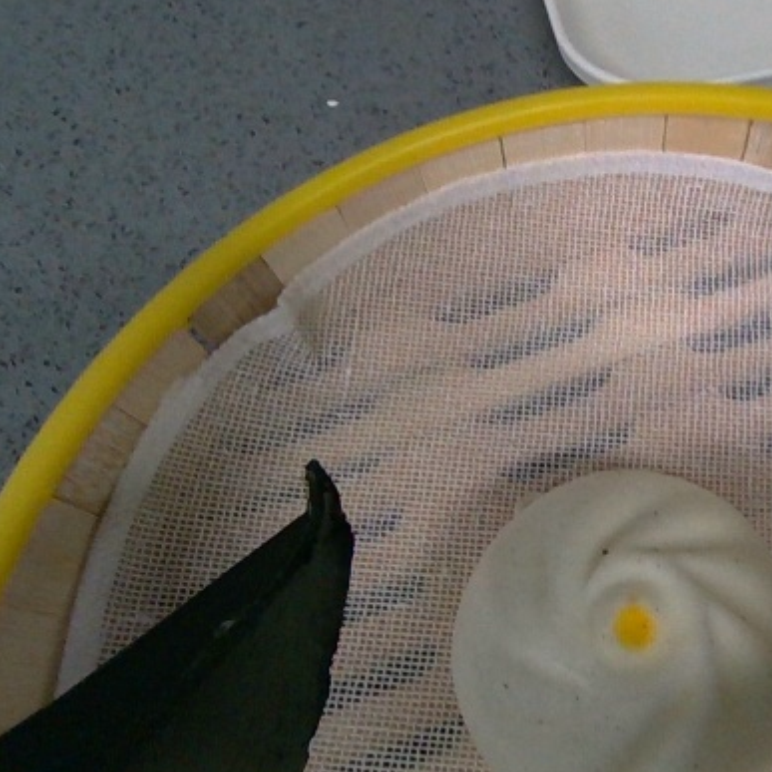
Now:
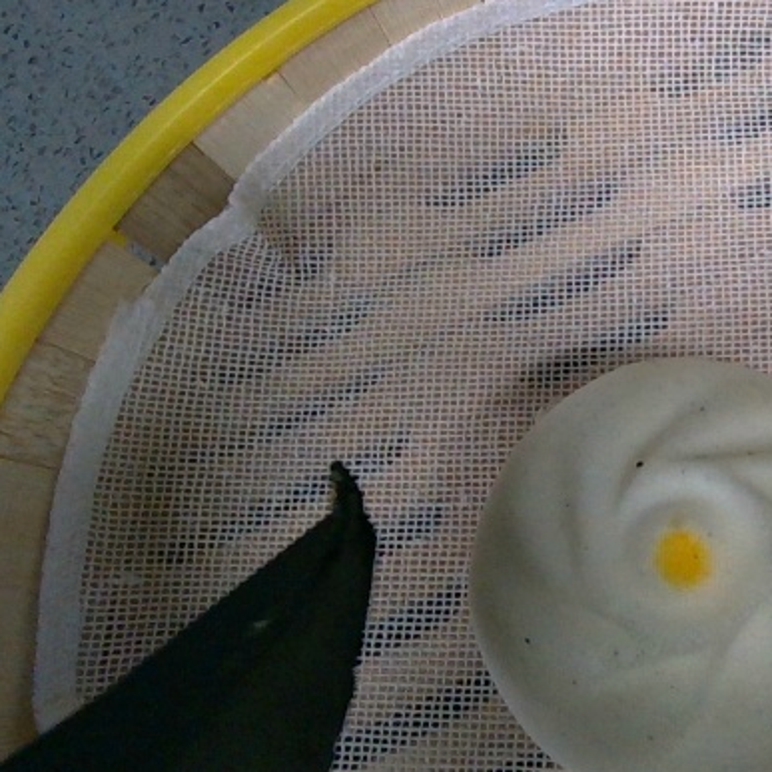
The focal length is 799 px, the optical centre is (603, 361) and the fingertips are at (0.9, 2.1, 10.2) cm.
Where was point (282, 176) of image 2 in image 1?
[321, 285]
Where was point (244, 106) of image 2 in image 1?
[305, 230]
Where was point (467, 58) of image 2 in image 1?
[485, 207]
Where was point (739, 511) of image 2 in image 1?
[679, 593]
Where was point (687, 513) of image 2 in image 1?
[640, 592]
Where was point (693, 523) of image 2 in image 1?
[644, 600]
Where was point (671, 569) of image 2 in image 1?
[625, 635]
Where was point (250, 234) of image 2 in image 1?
[288, 330]
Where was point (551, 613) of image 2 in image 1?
[526, 664]
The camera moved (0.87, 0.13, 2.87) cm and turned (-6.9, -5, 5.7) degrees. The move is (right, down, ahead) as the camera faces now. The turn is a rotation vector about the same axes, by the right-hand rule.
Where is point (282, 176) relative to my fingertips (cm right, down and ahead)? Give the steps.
Same point in image 1: (321, 285)
Lens distortion: small
Without the rotation = (321, 285) rotated by (6.9, 5, -5.7) degrees = (382, 215)
Disparity in x = 382 - 282 = 100 px
Pixels from centre = 382 - 603 = -221 px
Depth = (focal length * move right - pixels from centre * move ahead) / disparity = (799 * 0.87 - (-221) * 2.87) / 100 = (695.13 - (-634.27)) / 100 = 1329.4 / 100 = 13.3 cm
Right of the camera = (x - centre x) * depth / focal length = (282 - 603) * 13.3 / 799 = -5.3 cm
Down from the camera = (y - centre y) * depth / focal length = (176 - 361) * 13.3 / 799 = -3.1 cm
Offset = (right, down, depth) - fingertips = (-5.3, -3.1, 13.3) - (0.9, 2.1, 10.2) = (-6.2, -5.2, 3.1) cm
Between the fingers? no
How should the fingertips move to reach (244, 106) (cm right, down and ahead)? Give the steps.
Same point in image 1: (305, 230)
Lens distortion: small
Without the rotation = (305, 230) rotated by (6.9, 5, -5.7) degrees = (360, 161)
Disparity in x = 360 - 244 = 116 px
Pixels from centre = 360 - 603 = -243 px
Depth = (focal length * move right - pixels from centre * move ahead) / disparity = (799 * 0.87 - (-243) * 2.87) / 116 = (695.13 - (-697.41)) / 116 = 1392.54 / 116 = 12.0 cm
Right of the camera = (x - centre x) * depth / focal length = (244 - 603) * 12.0 / 799 = -5.4 cm
Down from the camera = (y - centre y) * depth / focal length = (106 - 361) * 12.0 / 799 = -3.8 cm
Offset = (right, down, depth) - fingertips = (-5.4, -3.8, 12.0) - (0.9, 2.1, 10.2) = (-6.3, -5.9, 1.8) cm
Between the fingers? no
